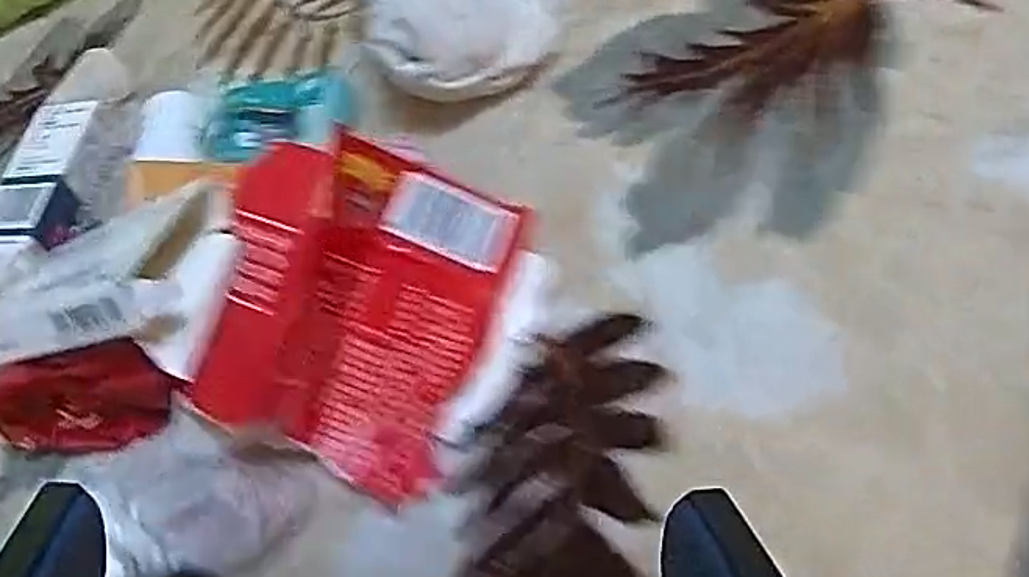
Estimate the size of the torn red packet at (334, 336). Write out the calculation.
True span ~ 8.2 cm
Endpoints: (296, 440), (403, 154)
Apparent span = sqrt((403 - 296)**2 + (440 - 154)**2) = 305 px
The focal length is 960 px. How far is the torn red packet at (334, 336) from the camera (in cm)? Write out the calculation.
Depth = focal length * true span / apparent span = 960 * 8.2 / 305 = 25.8 cm
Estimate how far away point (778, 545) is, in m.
0.195
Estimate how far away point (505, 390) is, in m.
0.257
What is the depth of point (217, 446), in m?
0.287
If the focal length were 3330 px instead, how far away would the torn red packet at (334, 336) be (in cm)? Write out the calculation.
Depth = focal length * true span / apparent span = 3330 * 8.2 / 305 = 89.5 cm
